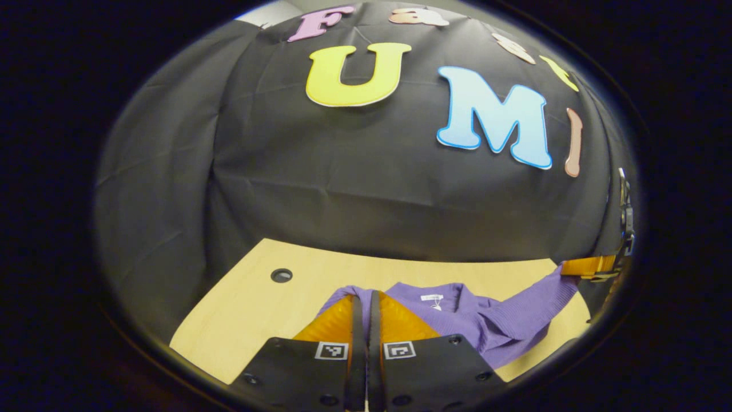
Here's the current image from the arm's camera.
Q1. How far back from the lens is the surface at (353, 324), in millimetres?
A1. 88 millimetres.

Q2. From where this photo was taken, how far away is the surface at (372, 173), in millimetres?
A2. 527 millimetres.

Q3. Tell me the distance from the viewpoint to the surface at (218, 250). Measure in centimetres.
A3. 76.3 centimetres.

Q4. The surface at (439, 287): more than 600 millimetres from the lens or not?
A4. No.

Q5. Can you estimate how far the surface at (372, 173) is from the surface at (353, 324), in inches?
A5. 19.0 inches.

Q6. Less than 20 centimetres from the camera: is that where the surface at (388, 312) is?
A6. Yes.

